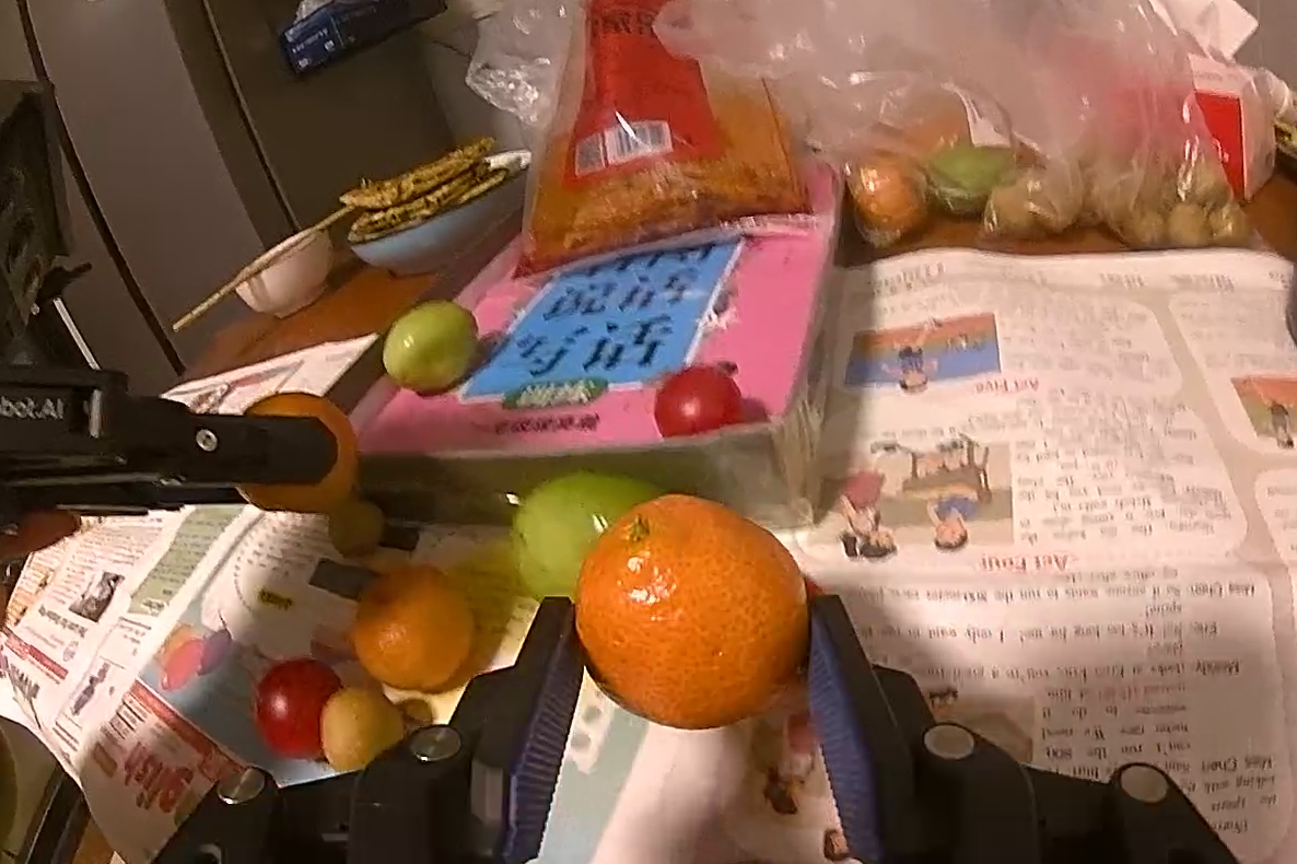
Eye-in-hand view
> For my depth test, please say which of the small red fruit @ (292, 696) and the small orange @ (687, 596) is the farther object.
small red fruit
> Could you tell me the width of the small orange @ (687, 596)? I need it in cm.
4.0
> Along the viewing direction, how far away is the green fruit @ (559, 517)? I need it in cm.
17.2
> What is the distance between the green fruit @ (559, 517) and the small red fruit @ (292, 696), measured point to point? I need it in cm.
10.1
